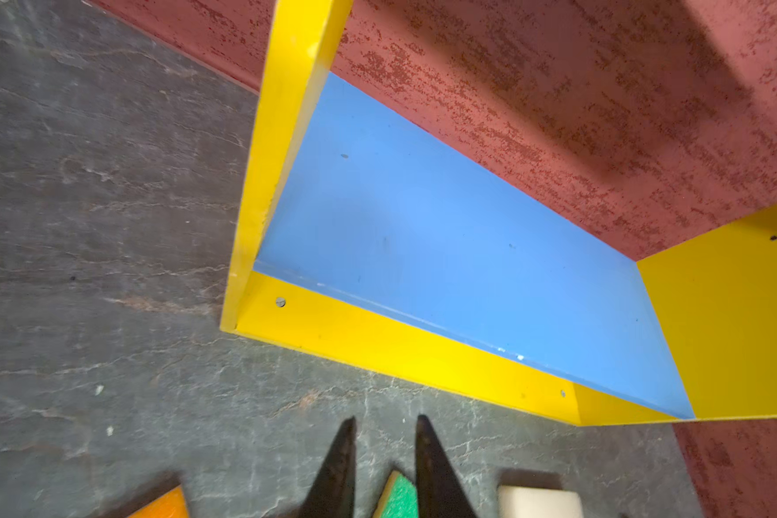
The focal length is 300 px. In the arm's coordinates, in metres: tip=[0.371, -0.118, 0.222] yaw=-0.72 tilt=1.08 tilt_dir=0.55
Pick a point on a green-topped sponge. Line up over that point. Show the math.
Green-topped sponge: pixel (399, 501)
Going straight down, the gripper lands at: (260, 449)
Offset right in the image ≈ 0.124 m
Offset up in the image ≈ -0.039 m
Image right, in the arm's axes = (cos(yaw), sin(yaw)) = (cos(-0.72), sin(-0.72)) = (0.752, -0.659)
Image up, in the arm's axes = (-sin(yaw), cos(yaw)) = (0.659, 0.752)
Move = offset right × image right + offset up × image up = 0.124 × (0.752, -0.659) + (-0.039) × (0.659, 0.752) = (0.068, -0.111) m
Goal = tip + move = (0.371, -0.118) + (0.068, -0.111) = (0.439, -0.229) m
Length of the move = √(0.068² + (-0.111)²) = 0.130 m
Lined up already (within 0.02 m)? 0.130 ≥ 0.02, so no
